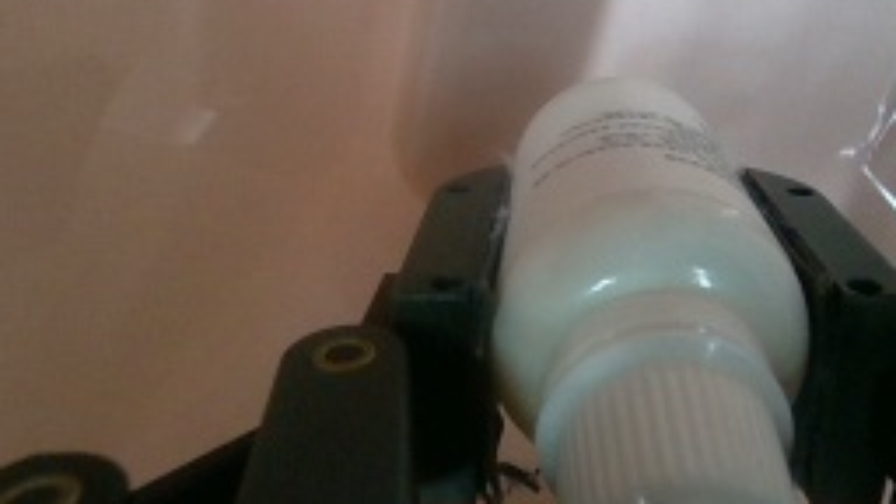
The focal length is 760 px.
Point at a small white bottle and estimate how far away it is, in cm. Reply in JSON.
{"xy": [652, 323], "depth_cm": 6.9}
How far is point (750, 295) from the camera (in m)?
0.075
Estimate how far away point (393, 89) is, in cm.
15.1
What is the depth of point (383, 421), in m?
0.063
